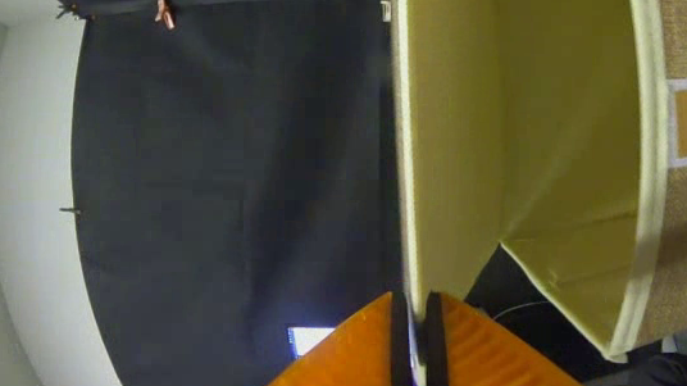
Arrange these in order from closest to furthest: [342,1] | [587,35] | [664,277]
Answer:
[664,277], [587,35], [342,1]

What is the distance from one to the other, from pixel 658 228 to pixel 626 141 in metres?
0.22

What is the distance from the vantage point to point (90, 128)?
4.130 feet

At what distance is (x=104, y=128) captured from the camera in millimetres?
1250

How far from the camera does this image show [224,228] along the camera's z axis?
3.983 ft

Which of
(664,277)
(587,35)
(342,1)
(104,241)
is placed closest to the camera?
(664,277)

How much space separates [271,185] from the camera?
119.1cm

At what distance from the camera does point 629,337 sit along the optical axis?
0.14 metres

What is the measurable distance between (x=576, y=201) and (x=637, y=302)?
0.20 metres

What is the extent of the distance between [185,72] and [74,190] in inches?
25.14

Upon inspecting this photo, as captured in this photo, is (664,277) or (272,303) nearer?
(664,277)

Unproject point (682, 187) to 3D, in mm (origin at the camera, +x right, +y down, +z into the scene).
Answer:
(125, 4, 121)

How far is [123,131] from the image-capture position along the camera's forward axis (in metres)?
1.24

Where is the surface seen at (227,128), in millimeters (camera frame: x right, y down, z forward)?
(-346, -203, 1196)

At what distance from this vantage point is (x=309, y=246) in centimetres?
119.1

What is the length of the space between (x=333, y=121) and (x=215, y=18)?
1.789 ft

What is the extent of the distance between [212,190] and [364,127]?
0.50m

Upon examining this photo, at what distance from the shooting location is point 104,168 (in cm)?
125.7

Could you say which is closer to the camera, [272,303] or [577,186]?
[577,186]

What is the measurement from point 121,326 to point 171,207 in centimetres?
58.0

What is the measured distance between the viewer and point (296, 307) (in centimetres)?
120.9

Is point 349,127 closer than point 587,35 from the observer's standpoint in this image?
No

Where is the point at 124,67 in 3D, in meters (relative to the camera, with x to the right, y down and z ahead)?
(-0.758, -0.437, 1.229)
